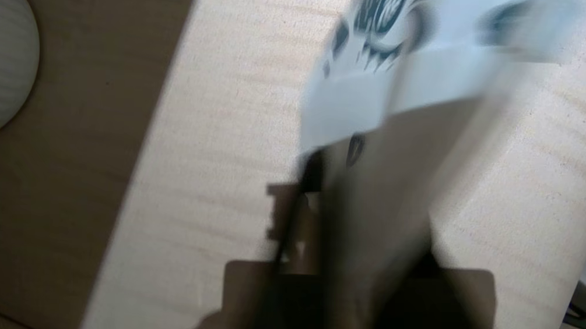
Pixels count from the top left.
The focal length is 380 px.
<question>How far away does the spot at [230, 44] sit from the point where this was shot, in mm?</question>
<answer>172mm</answer>
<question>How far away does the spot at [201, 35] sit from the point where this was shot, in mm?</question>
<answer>174mm</answer>
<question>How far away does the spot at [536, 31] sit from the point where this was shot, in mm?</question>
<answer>147mm</answer>
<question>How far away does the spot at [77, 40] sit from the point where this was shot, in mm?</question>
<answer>185mm</answer>
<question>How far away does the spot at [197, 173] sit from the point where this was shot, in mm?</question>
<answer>173mm</answer>
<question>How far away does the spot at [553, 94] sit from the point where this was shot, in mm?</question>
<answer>148mm</answer>
